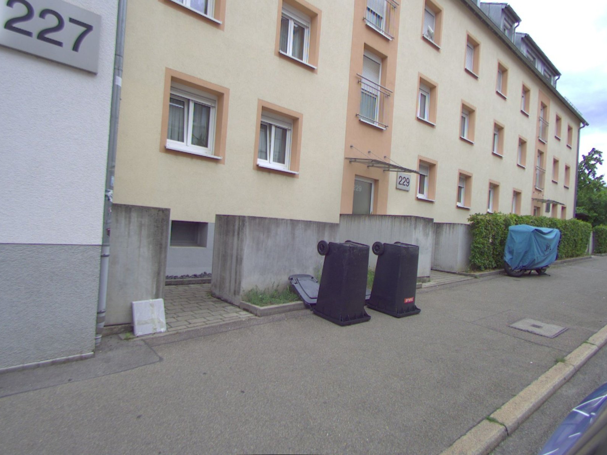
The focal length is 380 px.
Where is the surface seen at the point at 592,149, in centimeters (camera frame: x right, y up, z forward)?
(2591, 679, 3532)

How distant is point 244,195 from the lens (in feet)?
26.4

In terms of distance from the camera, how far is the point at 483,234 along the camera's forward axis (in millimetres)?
9988

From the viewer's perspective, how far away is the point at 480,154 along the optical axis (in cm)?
1601

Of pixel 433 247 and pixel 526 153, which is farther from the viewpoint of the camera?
pixel 526 153

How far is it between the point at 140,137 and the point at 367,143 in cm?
646

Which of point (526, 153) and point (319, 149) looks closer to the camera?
point (319, 149)

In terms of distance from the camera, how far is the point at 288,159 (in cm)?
922

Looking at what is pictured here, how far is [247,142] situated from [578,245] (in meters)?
16.0

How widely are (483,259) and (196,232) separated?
732cm

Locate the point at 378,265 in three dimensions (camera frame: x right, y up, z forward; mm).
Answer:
(1141, -553, 5843)

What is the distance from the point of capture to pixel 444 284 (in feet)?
26.8

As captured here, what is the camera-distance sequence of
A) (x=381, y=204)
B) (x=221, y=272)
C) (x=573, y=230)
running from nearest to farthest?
(x=221, y=272) < (x=381, y=204) < (x=573, y=230)

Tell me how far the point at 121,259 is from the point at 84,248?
2.24 ft

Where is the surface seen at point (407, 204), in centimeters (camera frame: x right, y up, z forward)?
(337, 73, 1251)

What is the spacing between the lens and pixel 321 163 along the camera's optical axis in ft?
31.6

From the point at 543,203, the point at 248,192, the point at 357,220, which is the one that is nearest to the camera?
the point at 248,192

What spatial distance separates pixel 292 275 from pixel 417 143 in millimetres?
8602

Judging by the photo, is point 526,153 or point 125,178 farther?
point 526,153

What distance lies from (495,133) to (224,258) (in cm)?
1680

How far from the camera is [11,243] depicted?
2.90 metres

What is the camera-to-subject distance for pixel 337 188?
10107 mm

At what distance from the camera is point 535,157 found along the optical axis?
20.8m
